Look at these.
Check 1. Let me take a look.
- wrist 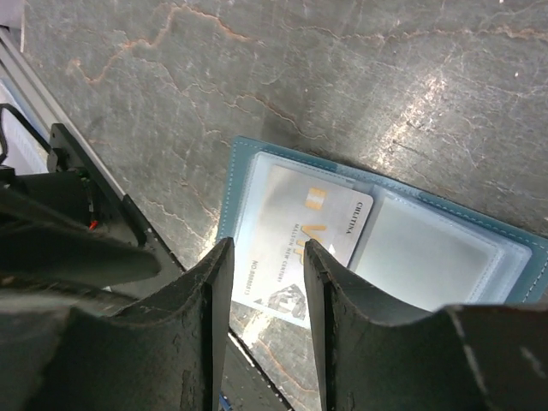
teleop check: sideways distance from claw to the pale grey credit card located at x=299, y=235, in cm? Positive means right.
1.7

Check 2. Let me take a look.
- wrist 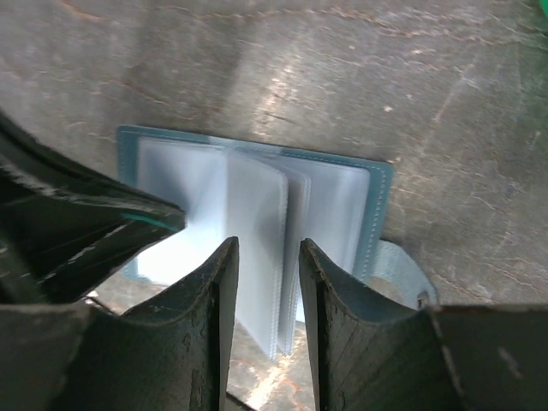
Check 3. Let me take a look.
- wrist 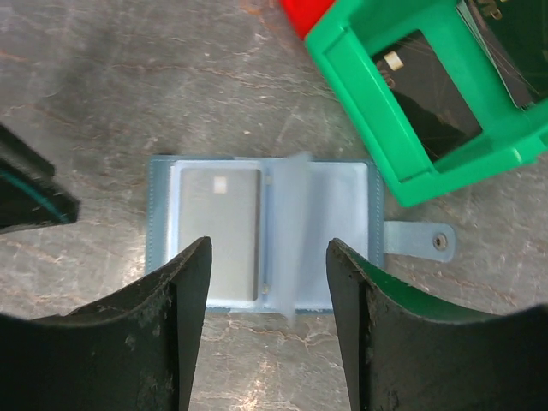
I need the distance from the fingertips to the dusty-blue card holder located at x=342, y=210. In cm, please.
9.2

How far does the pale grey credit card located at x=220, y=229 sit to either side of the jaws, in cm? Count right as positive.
-3.1

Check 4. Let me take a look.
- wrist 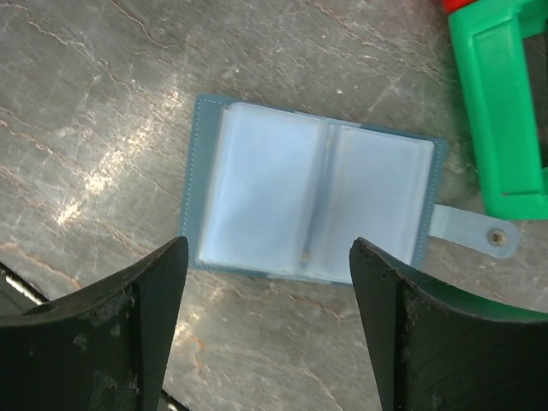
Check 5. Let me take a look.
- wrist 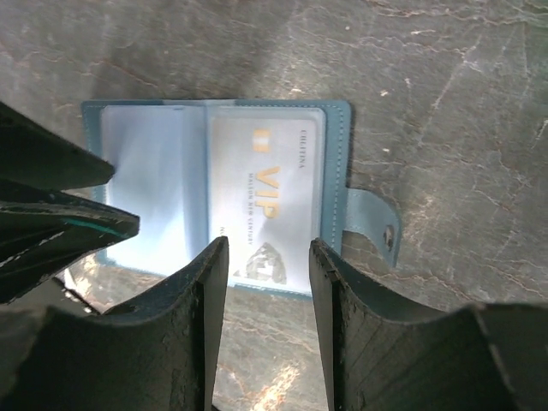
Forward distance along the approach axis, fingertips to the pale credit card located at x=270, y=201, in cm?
3.0

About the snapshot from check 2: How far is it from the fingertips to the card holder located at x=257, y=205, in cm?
2.8

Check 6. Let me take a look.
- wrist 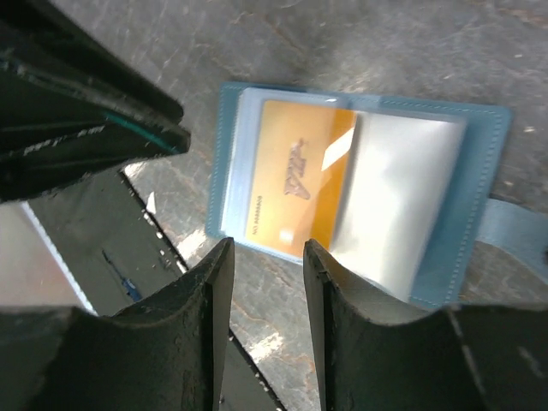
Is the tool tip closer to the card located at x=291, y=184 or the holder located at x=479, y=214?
card

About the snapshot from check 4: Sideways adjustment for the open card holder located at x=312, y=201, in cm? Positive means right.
2.7

